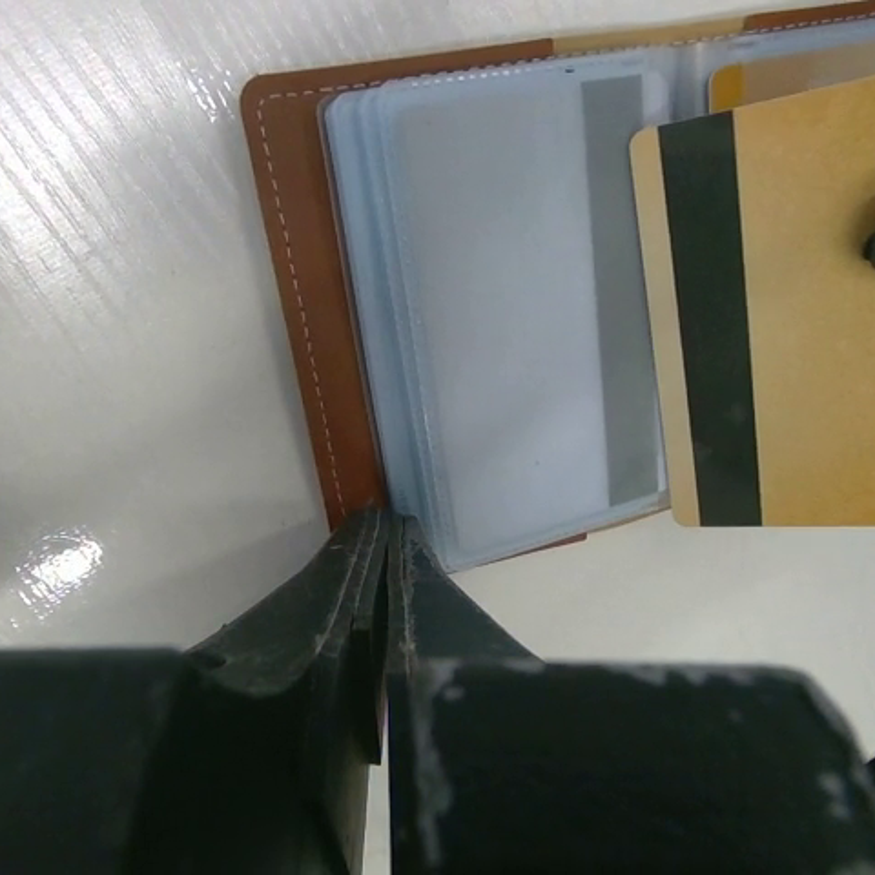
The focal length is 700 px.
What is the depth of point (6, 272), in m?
0.118
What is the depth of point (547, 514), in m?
0.145
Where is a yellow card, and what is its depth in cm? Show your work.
Location: (841, 310)
Edges: (808, 92), (808, 525)
Size in pixels = 525 − 92 = 433 px
Physical size ≈ 8.4 cm
Distance = focal length × physical size / size in pixels = 700 × 8.4 / 433 = 13.6 cm
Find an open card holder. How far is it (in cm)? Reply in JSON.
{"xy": [298, 274], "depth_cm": 12.6}
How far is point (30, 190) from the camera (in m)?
0.115
